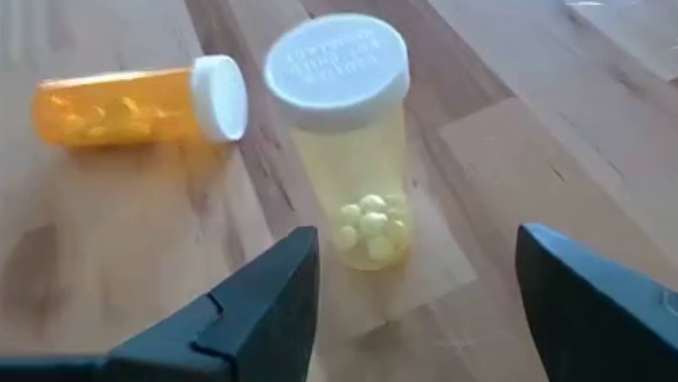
<question>For this image, determine the depth of the yellowish bottle at (340, 141). Give it in metres. Round it. Just the number.</question>
<answer>0.09</answer>
<question>the depth at the surface at (395, 196), in metres? Round it. Just the number.</question>
<answer>0.12</answer>
<question>is the surface at (23, 241) further away than 0.3 meters from cam
(Y/N)</question>
<answer>N</answer>
<question>Compute the depth of the surface at (588, 154) in camera coordinates. Give it in metres. Round it. Just the number.</question>
<answer>0.15</answer>
<question>Who is nearer to the camera, the surface at (565, 2) or the surface at (199, 339)?</question>
<answer>surface at (199, 339)</answer>
<question>Tell me how far it is between the surface at (199, 339) and the yellowish bottle at (340, 141). Give it in metres. Round it. Just the number.</question>
<answer>0.04</answer>
<question>Can you tell me whether the surface at (567, 133) or the surface at (271, 31) is closer to the camera?</question>
<answer>surface at (567, 133)</answer>
<question>In three-dimensional space, how far apart are the surface at (588, 154) and the surface at (271, 31), in metres? Round it. Just the number.</question>
<answer>0.13</answer>
